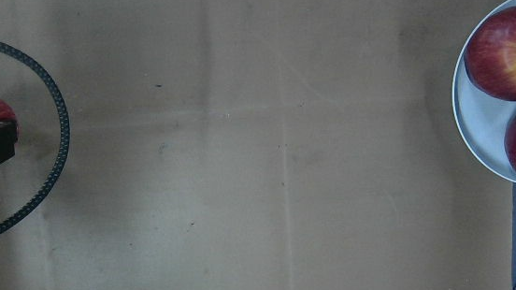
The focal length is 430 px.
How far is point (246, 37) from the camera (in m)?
0.423
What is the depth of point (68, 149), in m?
0.435
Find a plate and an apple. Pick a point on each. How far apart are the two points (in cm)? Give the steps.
Plate: at (481, 115), depth ≈ 41.7 cm
Apple: at (508, 54), depth ≈ 35.1 cm
Difference in the image plane ≈ 4.2 cm
Depth difference = 41.7 − 35.1 = 6.6 cm
Straight-line distance = √(difference in the image plane² + depth difference²) = √(4.2² + 6.6²) = 7.8 cm
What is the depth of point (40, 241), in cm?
44.5
